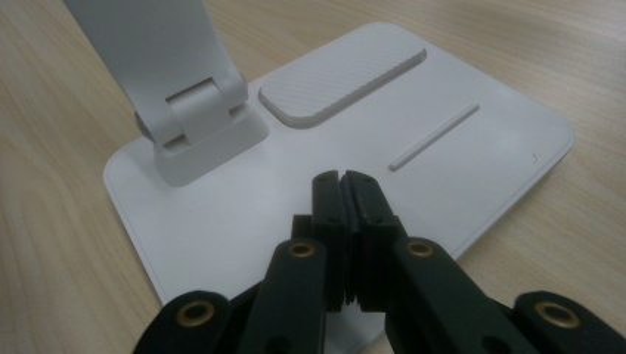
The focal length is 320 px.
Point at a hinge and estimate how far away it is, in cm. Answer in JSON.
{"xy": [192, 118], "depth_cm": 11.5}
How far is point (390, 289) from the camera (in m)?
0.070
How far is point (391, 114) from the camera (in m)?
0.142
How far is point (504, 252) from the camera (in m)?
0.118
